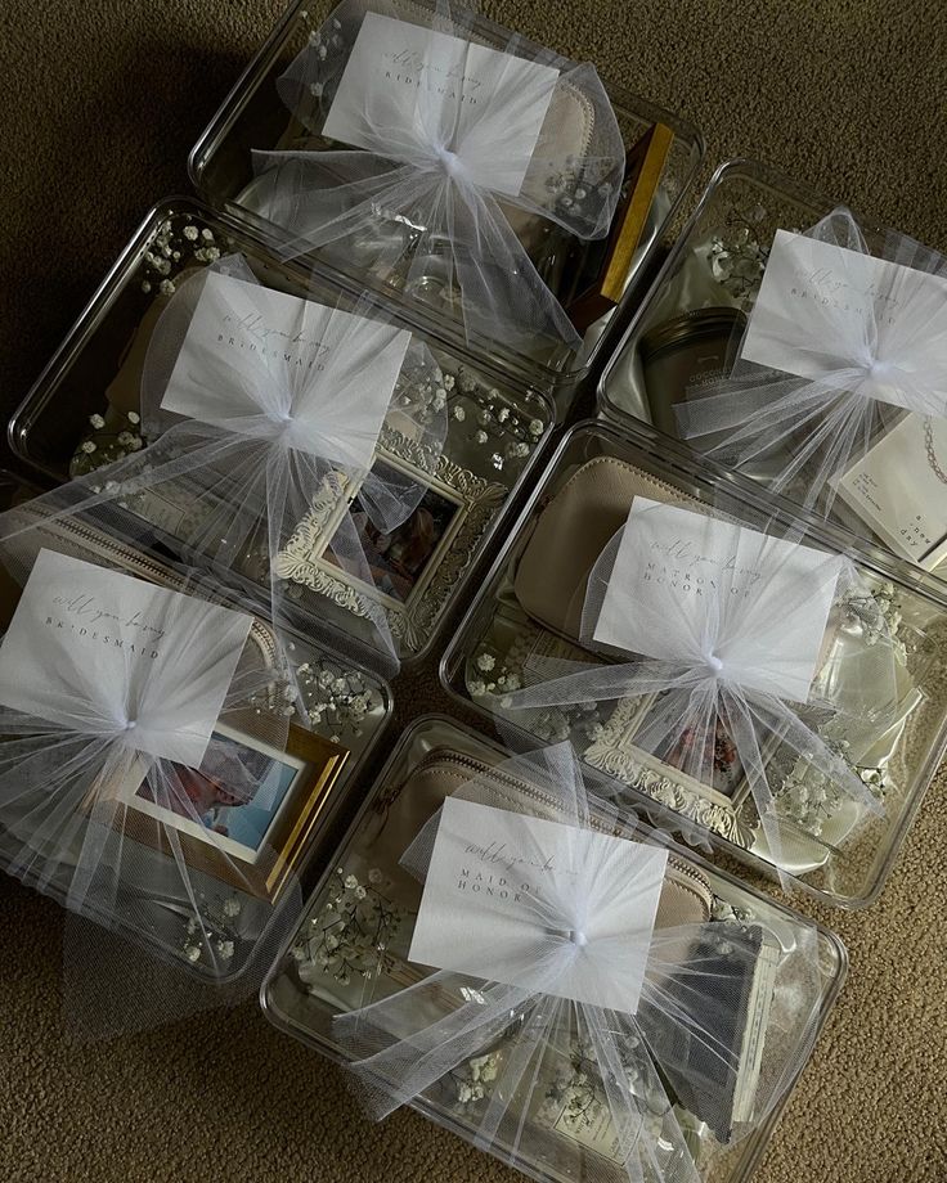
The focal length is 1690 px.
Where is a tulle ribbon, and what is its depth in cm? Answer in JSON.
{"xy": [735, 684], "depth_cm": 105.2}
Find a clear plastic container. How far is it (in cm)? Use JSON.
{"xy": [112, 391], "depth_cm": 110.9}
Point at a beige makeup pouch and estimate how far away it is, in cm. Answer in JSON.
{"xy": [580, 538], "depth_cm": 105.6}
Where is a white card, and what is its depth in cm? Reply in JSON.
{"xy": [534, 890], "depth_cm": 100.8}
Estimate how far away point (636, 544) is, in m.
1.03
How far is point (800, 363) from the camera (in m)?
1.09
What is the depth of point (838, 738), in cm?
107.7
